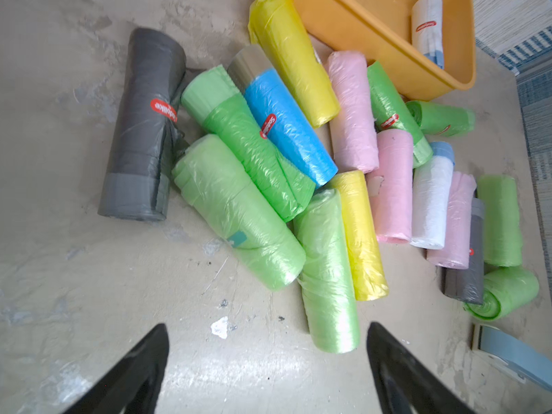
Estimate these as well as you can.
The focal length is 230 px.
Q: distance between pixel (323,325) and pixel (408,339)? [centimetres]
17.1 centimeters.
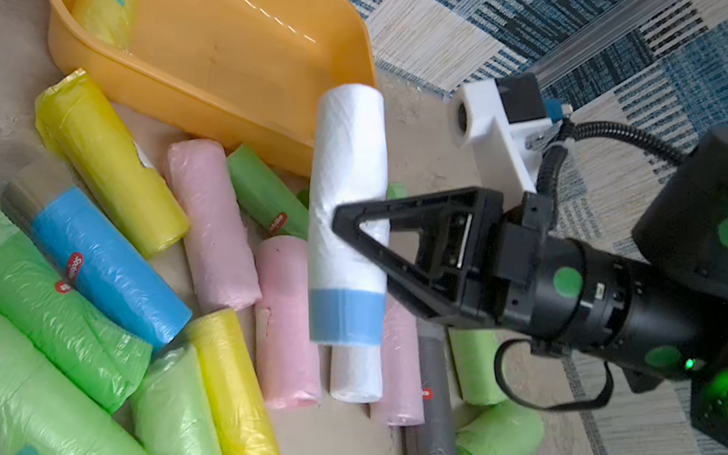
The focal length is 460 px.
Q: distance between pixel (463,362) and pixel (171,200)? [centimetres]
36.9 centimeters.
